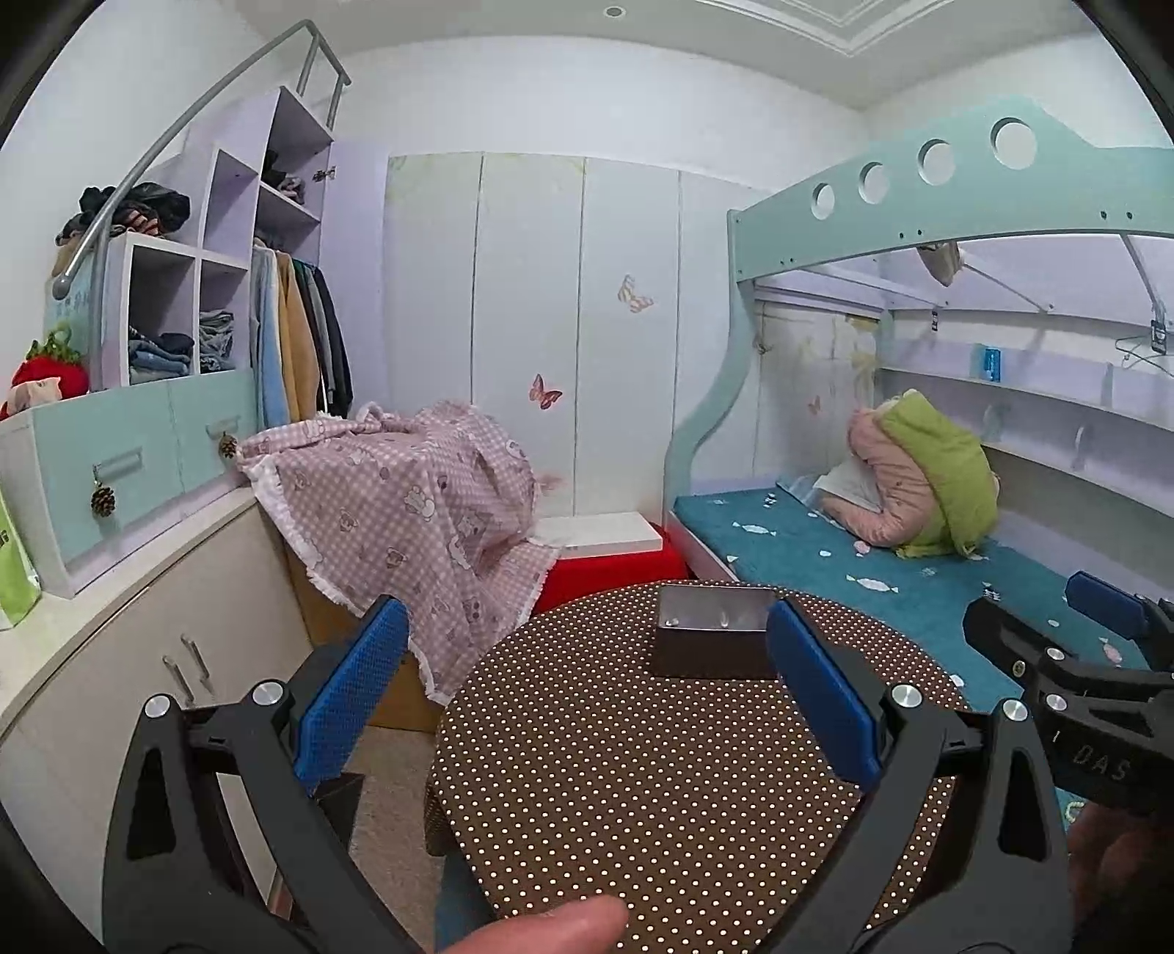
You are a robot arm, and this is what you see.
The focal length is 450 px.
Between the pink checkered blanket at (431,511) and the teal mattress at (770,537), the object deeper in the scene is the teal mattress.
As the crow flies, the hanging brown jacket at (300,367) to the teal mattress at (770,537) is 1586 mm.
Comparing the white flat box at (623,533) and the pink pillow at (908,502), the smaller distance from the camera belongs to the pink pillow.
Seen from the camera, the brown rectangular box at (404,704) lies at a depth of 1063 mm.
